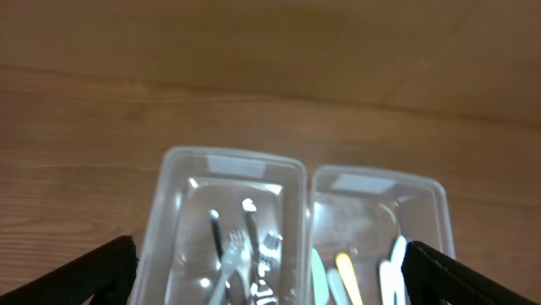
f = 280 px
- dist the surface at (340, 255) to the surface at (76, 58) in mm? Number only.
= 526
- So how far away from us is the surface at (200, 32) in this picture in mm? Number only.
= 378
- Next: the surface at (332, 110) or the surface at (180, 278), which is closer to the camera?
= surface at (180, 278)
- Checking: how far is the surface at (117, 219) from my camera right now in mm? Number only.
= 409
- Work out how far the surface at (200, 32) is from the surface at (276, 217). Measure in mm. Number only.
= 293
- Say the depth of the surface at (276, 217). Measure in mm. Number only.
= 435
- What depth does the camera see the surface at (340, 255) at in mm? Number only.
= 416
